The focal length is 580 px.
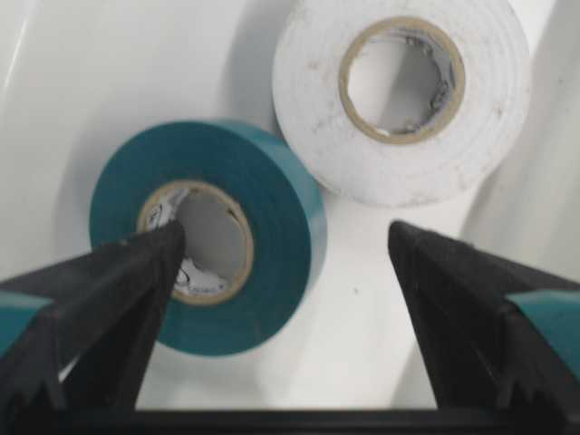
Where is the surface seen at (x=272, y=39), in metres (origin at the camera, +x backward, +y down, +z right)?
(-0.187, -0.057, -0.003)

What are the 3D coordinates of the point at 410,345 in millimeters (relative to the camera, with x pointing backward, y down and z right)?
(-199, 46, 45)

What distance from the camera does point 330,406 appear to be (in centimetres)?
20.2

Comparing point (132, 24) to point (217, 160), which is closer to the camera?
point (217, 160)

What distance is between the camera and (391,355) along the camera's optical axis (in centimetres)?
20.0

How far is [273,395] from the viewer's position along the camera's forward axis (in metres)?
0.201

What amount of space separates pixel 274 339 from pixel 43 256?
0.084m

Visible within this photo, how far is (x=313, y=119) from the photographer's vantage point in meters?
0.171

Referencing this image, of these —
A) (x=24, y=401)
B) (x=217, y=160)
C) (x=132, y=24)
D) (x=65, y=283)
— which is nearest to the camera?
(x=24, y=401)

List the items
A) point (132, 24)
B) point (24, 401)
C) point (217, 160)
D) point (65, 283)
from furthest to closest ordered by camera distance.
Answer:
point (132, 24) → point (217, 160) → point (65, 283) → point (24, 401)

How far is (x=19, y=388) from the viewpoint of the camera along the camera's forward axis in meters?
0.090

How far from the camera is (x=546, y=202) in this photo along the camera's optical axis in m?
0.186

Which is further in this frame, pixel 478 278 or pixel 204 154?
pixel 204 154

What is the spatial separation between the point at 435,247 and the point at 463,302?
0.075 feet

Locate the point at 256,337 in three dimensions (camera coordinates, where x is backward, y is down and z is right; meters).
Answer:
(-0.169, 0.036, -0.007)

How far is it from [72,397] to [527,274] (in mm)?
97

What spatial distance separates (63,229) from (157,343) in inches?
1.98

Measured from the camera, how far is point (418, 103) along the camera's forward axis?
0.601 ft

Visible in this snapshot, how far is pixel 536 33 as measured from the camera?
186 mm

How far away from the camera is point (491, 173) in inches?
7.55

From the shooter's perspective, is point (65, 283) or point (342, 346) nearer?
point (65, 283)

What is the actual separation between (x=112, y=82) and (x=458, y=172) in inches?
4.48
